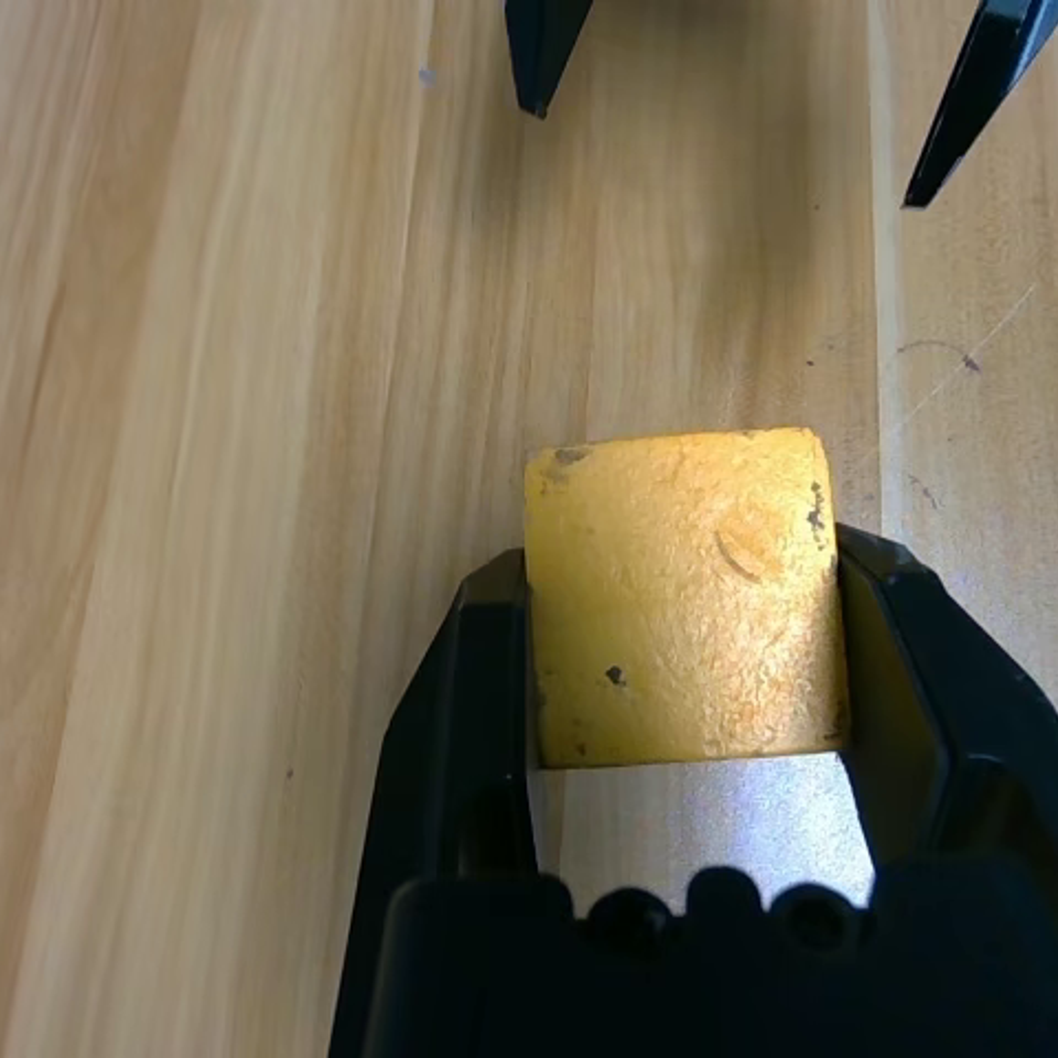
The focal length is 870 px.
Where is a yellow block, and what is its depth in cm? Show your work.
Location: (679, 552)
Endpoints: (673, 438), (694, 759)
Size in pixels = √((694 − 673)² + (759 − 438)²) = 322 px
Real size ≈ 4.2 cm
Distance = focal length × real size / size in pixels = 870 × 4.2 / 322 = 11.3 cm
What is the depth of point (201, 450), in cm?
24.6
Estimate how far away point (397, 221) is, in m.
0.258
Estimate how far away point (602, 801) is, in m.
0.220
